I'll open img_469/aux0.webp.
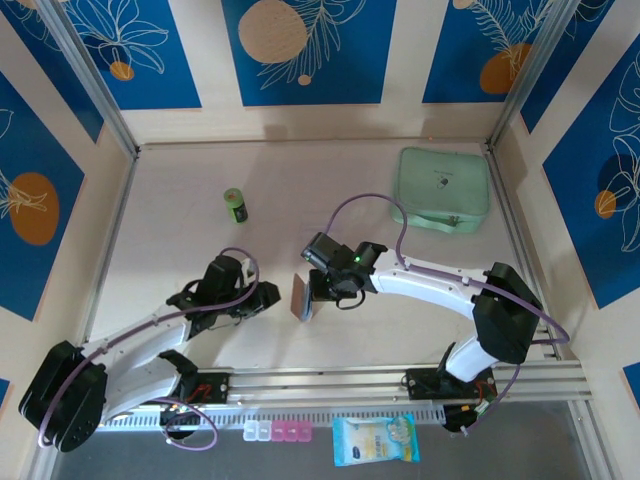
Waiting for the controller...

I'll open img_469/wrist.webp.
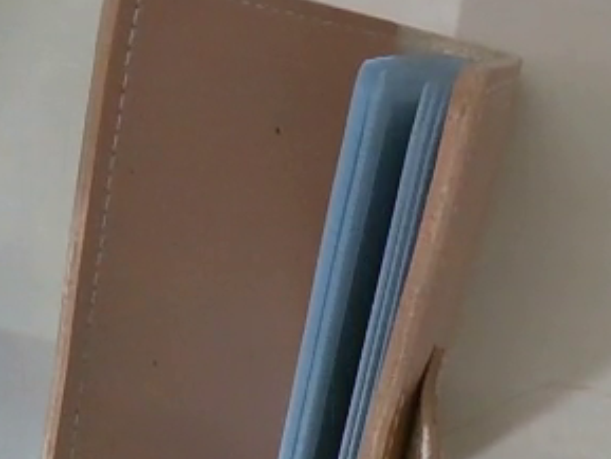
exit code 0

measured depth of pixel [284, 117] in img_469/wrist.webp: 13.8cm
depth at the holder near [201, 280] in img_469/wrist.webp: 13.7cm
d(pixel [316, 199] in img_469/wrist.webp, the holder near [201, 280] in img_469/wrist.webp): 2.5cm
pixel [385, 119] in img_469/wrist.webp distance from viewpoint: 11.2cm
